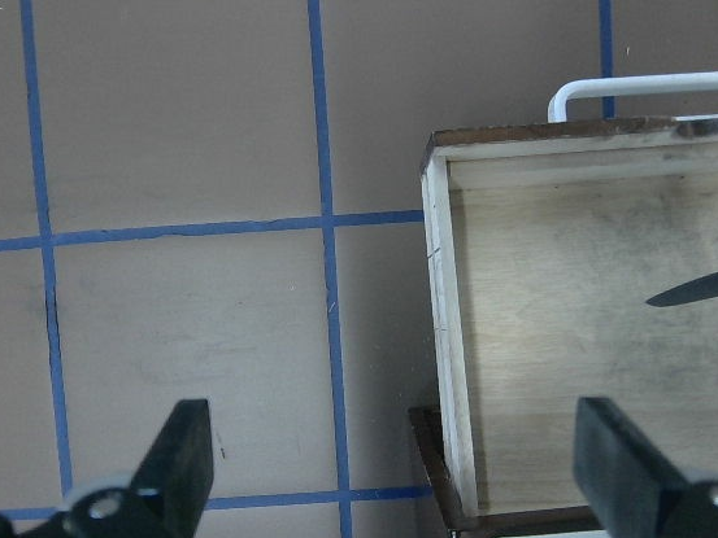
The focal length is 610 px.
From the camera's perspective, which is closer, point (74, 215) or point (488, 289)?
point (488, 289)

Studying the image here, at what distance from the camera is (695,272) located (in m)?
0.407

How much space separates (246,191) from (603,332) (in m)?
0.298

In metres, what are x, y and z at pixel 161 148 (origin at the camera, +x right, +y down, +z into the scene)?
(-0.166, -0.102, 0.508)

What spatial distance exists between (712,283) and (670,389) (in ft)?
0.327

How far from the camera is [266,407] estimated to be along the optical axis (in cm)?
52.3

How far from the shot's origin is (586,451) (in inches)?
5.42

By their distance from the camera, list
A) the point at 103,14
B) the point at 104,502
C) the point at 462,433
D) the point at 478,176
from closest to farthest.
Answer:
the point at 104,502 → the point at 462,433 → the point at 478,176 → the point at 103,14

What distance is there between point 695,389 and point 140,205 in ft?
1.439

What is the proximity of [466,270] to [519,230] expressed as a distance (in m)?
0.046

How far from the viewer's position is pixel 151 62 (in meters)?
0.503

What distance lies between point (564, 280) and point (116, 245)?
14.16 inches

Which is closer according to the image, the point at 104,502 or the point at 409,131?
the point at 104,502

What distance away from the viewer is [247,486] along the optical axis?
52.7cm

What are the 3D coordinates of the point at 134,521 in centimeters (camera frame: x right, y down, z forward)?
(-3.5, 3.9, 9.5)

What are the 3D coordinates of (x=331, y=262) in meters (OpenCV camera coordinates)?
(-0.023, -0.006, 0.515)

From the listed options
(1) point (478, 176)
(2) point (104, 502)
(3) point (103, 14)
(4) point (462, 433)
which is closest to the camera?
(2) point (104, 502)

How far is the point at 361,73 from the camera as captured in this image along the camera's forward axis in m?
0.506

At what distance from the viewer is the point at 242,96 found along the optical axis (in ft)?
1.659

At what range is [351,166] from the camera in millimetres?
510

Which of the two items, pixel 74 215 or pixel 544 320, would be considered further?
pixel 74 215

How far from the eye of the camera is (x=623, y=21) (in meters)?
0.505

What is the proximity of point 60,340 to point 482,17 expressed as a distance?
0.450m
